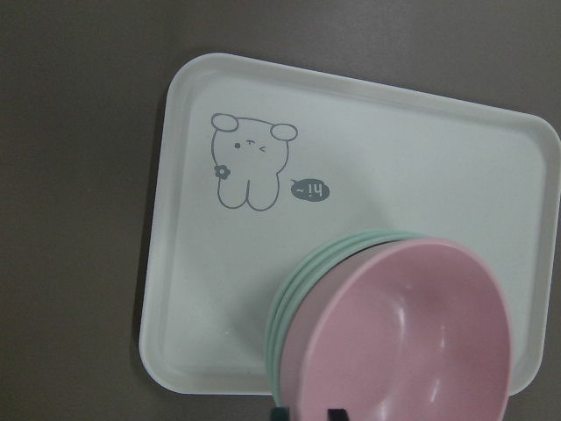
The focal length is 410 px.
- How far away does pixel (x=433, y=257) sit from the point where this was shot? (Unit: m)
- 0.218 meters
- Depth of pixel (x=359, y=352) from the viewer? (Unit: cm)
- 25.5 centimeters
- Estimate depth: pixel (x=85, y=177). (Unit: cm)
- 25.7 centimeters
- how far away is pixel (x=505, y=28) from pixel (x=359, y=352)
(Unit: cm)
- 27.5 centimeters
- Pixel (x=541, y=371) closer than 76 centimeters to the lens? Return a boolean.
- true
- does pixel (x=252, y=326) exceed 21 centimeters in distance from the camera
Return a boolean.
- true
